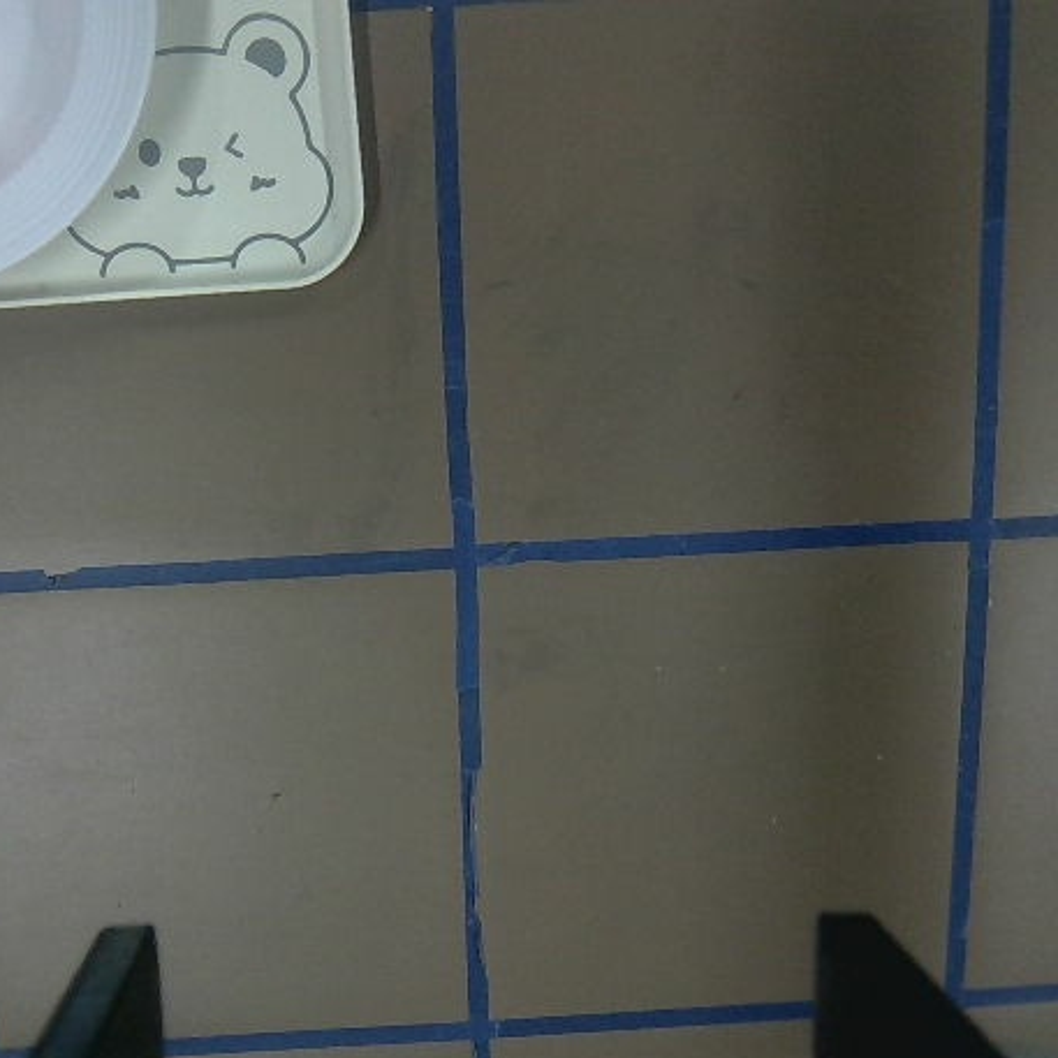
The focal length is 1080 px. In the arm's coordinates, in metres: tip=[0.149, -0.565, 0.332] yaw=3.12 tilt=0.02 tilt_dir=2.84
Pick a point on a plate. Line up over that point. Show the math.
Plate: pixel (28, 172)
Going straight down, the gripper lands at: (413, 596)
Error right in the picture ≈ -0.157 m
Error up in the picture ≈ 0.188 m
Picture right, in the arm's axes = (cos(yaw), sin(yaw)) = (cos(3.12), sin(3.12)) = (-1.000, 0.022)
Picture up, in the arm's axes = (-sin(yaw), cos(yaw)) = (-0.022, -1.000)
Move = error right · picture right + error up · picture up = -0.157 · (-1.000, 0.022) + 0.188 · (-0.022, -1.000) = (0.153, -0.191) m
Goal = tip + move = (0.149, -0.565) + (0.153, -0.191) = (0.302, -0.756) m
Distance to move = √(0.153² + (-0.191)²) = 0.245 m
Already lined up (within 0.02 m)? 0.245 ≥ 0.02, so no
